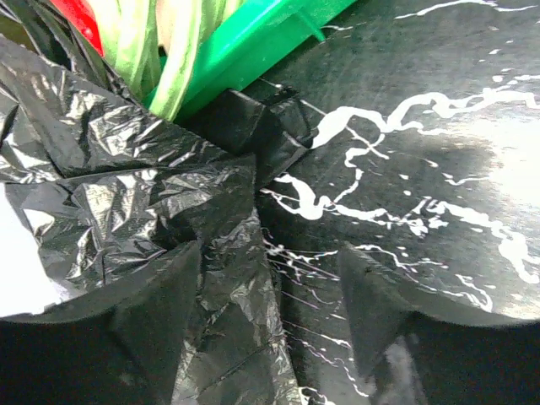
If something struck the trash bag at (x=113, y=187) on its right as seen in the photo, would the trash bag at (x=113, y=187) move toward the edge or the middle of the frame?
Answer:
the edge
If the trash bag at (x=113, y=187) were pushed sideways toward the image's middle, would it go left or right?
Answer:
right
